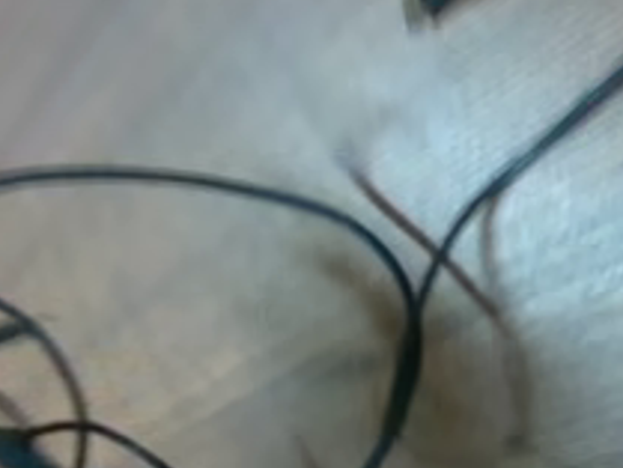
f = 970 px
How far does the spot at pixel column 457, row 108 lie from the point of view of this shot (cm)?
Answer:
28.7 centimeters
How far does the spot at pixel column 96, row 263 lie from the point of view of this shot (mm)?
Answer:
456 millimeters
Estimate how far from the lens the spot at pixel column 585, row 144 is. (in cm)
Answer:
25.6 centimeters
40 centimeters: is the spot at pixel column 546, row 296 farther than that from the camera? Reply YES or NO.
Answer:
NO
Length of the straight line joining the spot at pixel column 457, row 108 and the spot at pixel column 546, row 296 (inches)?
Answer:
2.4 inches
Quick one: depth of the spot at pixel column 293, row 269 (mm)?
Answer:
358 millimeters
